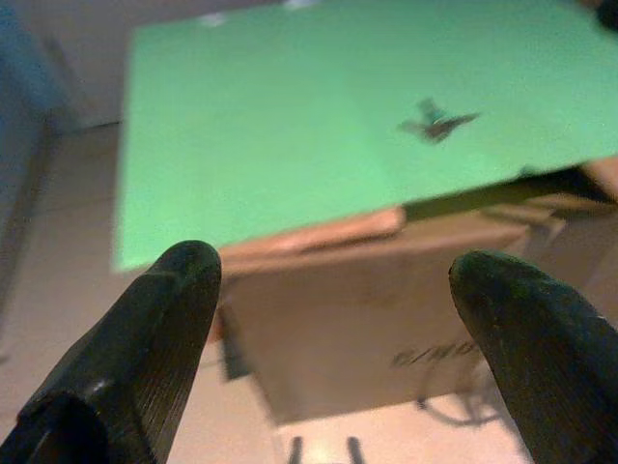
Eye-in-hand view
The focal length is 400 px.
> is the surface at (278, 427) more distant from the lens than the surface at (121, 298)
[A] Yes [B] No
[A] Yes
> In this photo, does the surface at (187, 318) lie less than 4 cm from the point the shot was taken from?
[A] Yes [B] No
[B] No
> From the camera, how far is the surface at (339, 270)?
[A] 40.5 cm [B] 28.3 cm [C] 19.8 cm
[B] 28.3 cm
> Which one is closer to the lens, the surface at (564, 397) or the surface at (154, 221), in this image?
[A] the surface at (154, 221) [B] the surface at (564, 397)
[B] the surface at (564, 397)
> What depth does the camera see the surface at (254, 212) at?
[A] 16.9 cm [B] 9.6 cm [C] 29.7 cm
[C] 29.7 cm
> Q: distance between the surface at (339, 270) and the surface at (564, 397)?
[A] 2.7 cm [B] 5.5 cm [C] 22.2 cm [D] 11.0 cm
[C] 22.2 cm
